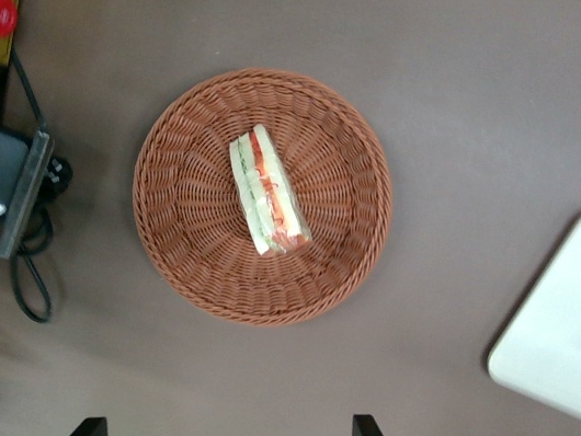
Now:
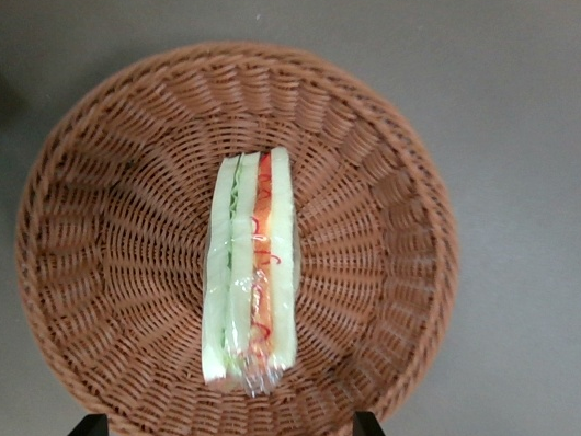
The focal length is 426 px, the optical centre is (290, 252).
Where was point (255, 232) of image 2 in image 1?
[260, 175]
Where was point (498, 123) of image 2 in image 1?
[384, 54]
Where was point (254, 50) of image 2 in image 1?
[223, 78]
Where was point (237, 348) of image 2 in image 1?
[270, 233]
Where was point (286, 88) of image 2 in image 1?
[248, 90]
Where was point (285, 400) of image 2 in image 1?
[320, 272]
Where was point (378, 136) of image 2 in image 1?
[308, 96]
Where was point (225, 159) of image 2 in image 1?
[230, 143]
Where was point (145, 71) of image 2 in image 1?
[171, 113]
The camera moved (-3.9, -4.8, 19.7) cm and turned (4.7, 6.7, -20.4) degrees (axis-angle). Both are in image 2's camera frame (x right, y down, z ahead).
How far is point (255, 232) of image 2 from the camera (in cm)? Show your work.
Same point in image 1: (260, 175)
Lens distortion: small
Corrected for the turn = (260, 175) rotated by (-4.7, -6.7, 20.4) degrees = (234, 195)
Disparity in y = 195 - 232 = -37 px
Pixels from centre = 195 - 252 = -57 px
Depth = (focal length * move down - pixels from centre * move ahead) / disparity = (426 * (-4.8) - (-57) * 19.7) / (-37) = (-2044.8 - (-1122.9)) / (-37) = -921.9 / (-37) = 24.9 cm
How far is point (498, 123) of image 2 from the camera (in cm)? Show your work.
Same point in image 1: (384, 54)
Lens distortion: small
Corrected for the turn = (384, 54) rotated by (-4.7, -6.7, 20.4) degrees = (385, 132)
Disparity in x = 385 - 498 = -113 px
Pixels from centre = 385 - 290 = 95 px
Depth = (focal length * move right - pixels from centre * move ahead) / disparity = (426 * (-3.9) - 95 * 19.7) / (-113) = (-1661.4 - 1871.5) / (-113) = -3532.9 / (-113) = 31.3 cm
